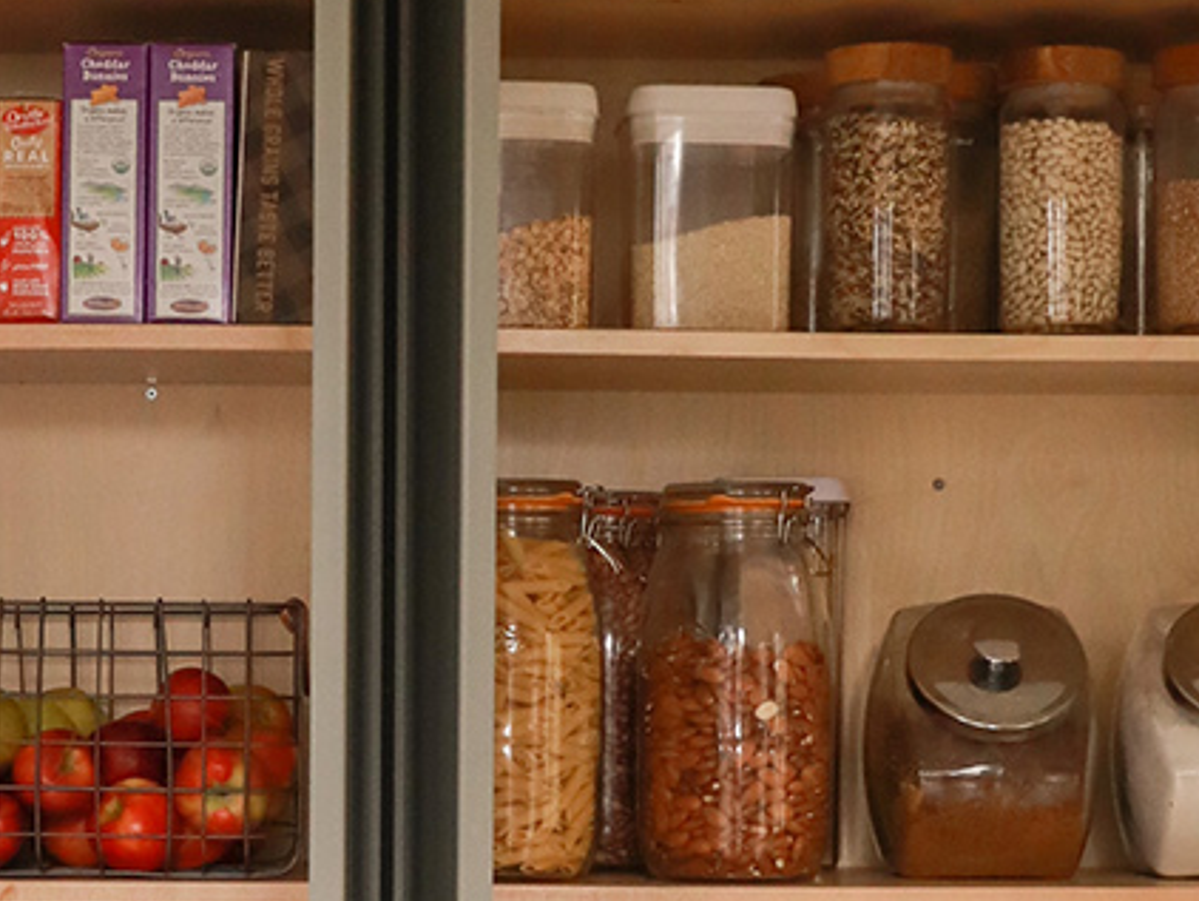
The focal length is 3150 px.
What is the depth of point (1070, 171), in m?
2.352
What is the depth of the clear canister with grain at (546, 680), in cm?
233.4
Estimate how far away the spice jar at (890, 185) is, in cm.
234.8
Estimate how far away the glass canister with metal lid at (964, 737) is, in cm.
235.9
